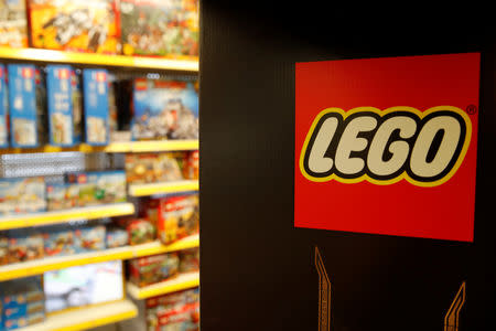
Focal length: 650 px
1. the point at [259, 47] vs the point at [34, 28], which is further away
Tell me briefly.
the point at [34, 28]
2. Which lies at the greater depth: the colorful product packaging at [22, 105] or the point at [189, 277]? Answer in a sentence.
The point at [189, 277] is the farther one.
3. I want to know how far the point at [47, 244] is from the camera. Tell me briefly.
Roughly 3.20 m from the viewpoint.
